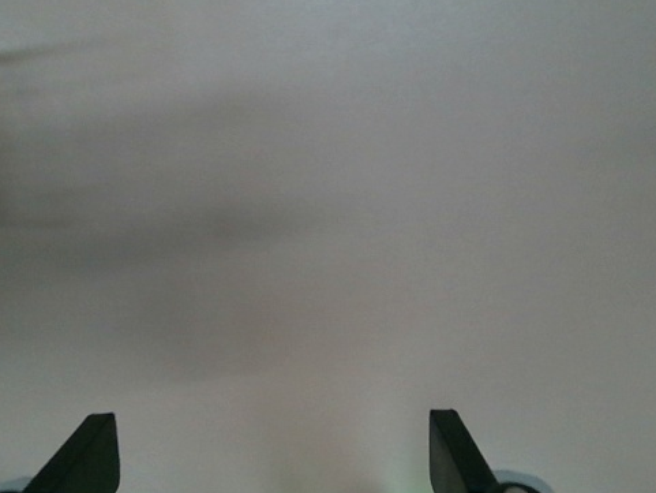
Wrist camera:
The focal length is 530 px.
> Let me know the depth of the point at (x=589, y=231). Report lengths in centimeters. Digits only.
59.1
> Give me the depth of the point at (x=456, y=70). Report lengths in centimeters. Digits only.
51.9
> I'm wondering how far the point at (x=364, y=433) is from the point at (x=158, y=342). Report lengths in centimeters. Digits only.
28.0
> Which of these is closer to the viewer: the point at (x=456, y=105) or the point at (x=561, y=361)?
point at (x=456, y=105)
